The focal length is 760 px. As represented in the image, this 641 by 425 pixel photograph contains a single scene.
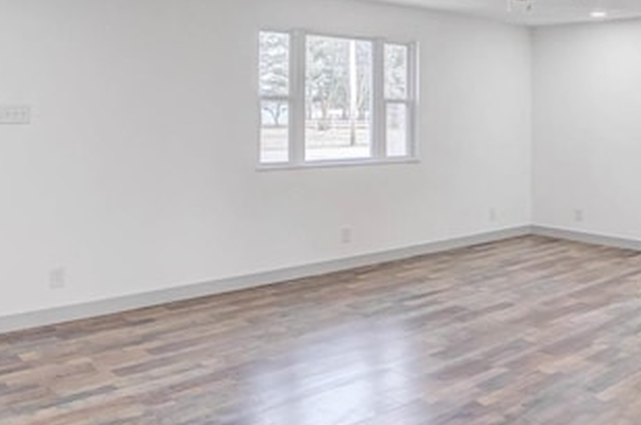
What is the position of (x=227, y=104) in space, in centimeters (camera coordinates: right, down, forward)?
(-73, -86, 611)

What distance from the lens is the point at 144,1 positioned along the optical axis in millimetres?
5573

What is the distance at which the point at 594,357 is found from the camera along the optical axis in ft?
14.4

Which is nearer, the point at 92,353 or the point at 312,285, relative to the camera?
the point at 92,353

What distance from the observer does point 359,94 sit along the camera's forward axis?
7.18 meters

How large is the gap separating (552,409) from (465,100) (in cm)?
487

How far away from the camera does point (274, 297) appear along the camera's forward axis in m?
6.02

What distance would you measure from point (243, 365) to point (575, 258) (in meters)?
4.29

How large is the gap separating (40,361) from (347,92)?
147 inches

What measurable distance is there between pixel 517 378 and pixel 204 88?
3.31 m

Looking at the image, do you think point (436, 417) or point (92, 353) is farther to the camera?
point (92, 353)

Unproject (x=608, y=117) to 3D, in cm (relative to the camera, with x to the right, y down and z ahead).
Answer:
(314, -104, 797)

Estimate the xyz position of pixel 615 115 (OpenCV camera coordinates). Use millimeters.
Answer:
(3183, -1052, 7912)

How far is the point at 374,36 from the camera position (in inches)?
278

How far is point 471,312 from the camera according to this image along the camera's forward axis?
18.0 ft

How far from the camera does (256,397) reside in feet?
12.8

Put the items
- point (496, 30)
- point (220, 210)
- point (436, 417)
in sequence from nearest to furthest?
point (436, 417)
point (220, 210)
point (496, 30)

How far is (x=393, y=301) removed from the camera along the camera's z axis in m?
5.84

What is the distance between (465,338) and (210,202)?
2.37 m

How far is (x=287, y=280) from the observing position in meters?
6.57

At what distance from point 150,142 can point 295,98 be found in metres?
1.44

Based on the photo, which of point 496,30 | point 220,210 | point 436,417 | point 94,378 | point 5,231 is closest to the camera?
point 436,417
